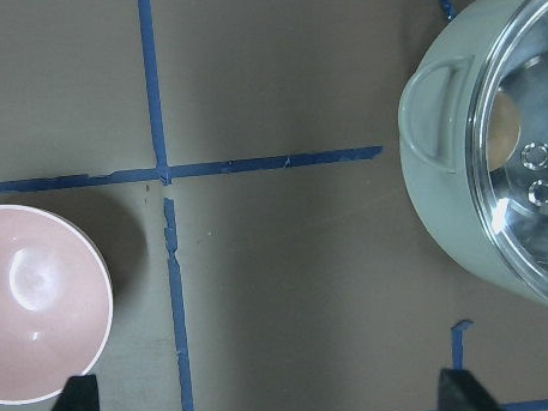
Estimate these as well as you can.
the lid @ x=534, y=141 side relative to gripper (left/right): right
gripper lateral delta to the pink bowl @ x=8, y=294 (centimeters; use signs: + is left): 19
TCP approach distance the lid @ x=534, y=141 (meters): 0.28
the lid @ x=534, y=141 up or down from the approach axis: up
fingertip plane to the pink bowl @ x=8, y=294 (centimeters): 30
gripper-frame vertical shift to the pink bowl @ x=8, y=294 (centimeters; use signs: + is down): 6
